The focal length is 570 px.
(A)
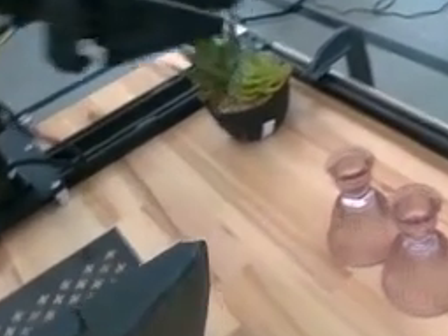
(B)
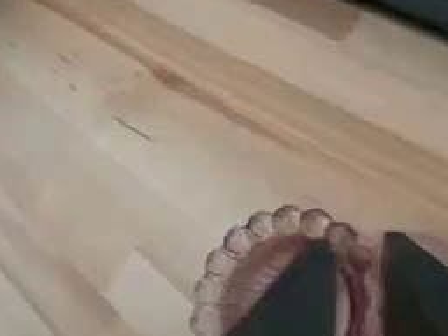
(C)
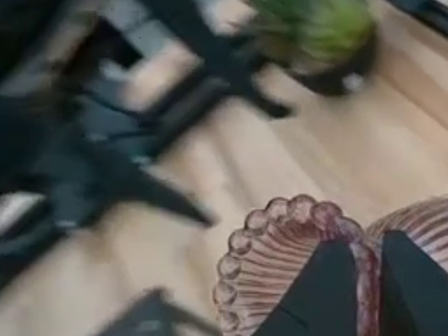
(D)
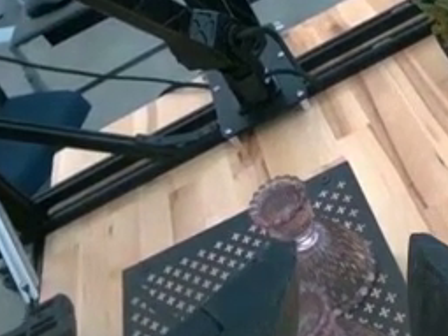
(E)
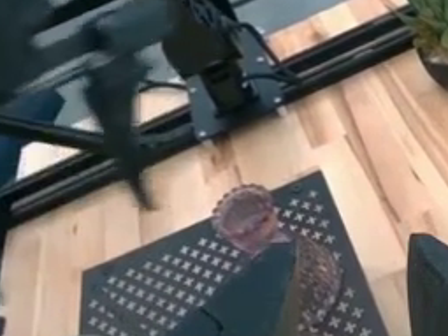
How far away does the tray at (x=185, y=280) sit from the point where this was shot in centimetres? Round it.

44 cm.

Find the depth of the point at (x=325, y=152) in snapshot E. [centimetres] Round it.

67 cm.

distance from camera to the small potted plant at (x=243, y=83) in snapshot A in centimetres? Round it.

62 cm.

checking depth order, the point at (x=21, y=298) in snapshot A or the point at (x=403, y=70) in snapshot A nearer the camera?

The point at (x=21, y=298) in snapshot A.

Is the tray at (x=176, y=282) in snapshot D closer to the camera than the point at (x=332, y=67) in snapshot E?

Yes.

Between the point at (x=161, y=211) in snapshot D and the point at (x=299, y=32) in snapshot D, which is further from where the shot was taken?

The point at (x=299, y=32) in snapshot D.

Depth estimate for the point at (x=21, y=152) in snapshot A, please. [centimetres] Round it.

72 cm.

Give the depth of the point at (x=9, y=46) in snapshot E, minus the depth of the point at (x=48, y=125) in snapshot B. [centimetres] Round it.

-9 cm.

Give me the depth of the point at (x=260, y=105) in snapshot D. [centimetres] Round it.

77 cm.

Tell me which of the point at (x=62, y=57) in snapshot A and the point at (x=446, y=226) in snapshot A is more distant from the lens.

The point at (x=446, y=226) in snapshot A.

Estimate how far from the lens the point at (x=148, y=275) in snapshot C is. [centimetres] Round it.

57 cm.

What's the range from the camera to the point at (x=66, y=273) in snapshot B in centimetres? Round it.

26 cm.

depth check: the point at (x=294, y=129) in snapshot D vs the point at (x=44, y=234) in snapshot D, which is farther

The point at (x=44, y=234) in snapshot D.

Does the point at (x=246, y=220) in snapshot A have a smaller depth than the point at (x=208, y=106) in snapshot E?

Yes.

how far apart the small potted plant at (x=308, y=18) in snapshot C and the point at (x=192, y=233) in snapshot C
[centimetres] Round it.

23 cm.

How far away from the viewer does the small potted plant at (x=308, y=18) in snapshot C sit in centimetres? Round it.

51 cm.

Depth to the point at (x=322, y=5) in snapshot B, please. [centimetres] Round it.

24 cm.

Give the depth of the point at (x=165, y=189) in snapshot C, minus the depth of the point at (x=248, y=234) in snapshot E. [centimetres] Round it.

-15 cm.

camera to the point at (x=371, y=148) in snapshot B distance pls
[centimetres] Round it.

20 cm.

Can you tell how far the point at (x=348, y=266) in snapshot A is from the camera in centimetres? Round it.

48 cm.

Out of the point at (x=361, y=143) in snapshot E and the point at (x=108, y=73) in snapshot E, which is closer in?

The point at (x=108, y=73) in snapshot E.

